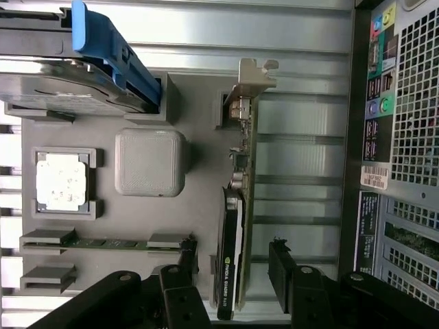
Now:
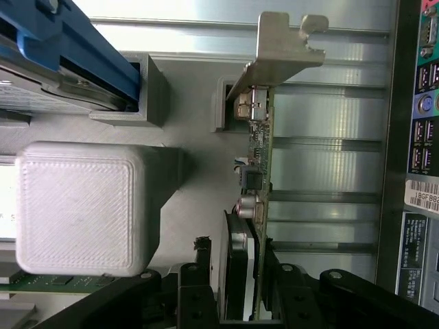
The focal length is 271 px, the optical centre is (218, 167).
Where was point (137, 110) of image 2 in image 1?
[158, 112]
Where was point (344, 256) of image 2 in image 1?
[317, 227]
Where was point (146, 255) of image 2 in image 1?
[179, 187]
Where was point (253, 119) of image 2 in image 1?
[241, 119]
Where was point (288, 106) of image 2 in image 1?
[272, 109]
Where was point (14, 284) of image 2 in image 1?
[63, 244]
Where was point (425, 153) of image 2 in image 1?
[373, 145]
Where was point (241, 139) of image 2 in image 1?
[235, 134]
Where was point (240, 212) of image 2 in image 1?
[233, 184]
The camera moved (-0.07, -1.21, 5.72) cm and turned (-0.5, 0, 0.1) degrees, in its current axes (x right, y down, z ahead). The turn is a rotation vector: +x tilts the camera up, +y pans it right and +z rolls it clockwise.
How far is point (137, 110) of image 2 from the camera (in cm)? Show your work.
Same point in image 1: (158, 112)
Lens distortion: small
With the camera's turn undone = (158, 112) rotated by (0.5, 0, -0.1) degrees = (158, 110)
Disparity in x = 158 - 137 = 21 px
Pixels from centre = 158 - 218 = -60 px
Depth = (focal length * move right - pixels from centre * move ahead) / disparity = (271 * (-0.07) - (-60) * 5.72) / 21 = (-18.97 - (-343.2)) / 21 = 324.23 / 21 = 15.4 cm
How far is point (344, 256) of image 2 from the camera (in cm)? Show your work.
Same point in image 1: (317, 227)
Lens distortion: small
With the camera's turn undone = (317, 227) rotated by (0.5, 0, -0.1) degrees = (317, 224)
Disparity in y = 224 - 256 = -32 px
Pixels from centre = 224 - 167 = 57 px
Depth = (focal length * move down - pixels from centre * move ahead) / disparity = (271 * (-1.21) - 57 * 5.72) / (-32) = (-327.91 - 326.04) / (-32) = -653.95 / (-32) = 20.4 cm
